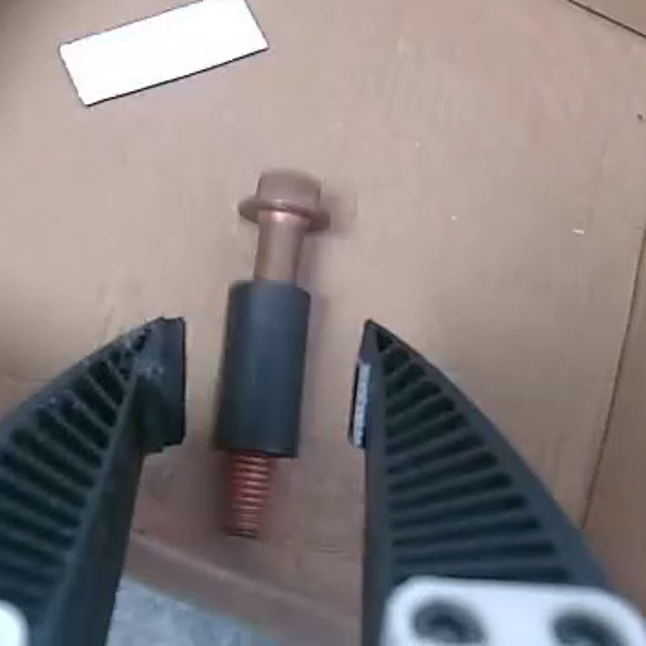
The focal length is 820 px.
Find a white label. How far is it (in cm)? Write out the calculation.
Location: (163, 46)
Opposite edges: (70, 77), (255, 19)
Span in the image = sqrt((255 - 70)^2 + (77 - 19)^2) = 194 px
Physical span ≈ 5.1 cm
Depth = focal length * physical span / span in the image = 820 * 5.1 / 194 = 21.6 cm
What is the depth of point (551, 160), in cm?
22.2
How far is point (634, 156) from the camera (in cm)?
22.7
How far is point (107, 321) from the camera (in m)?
0.18
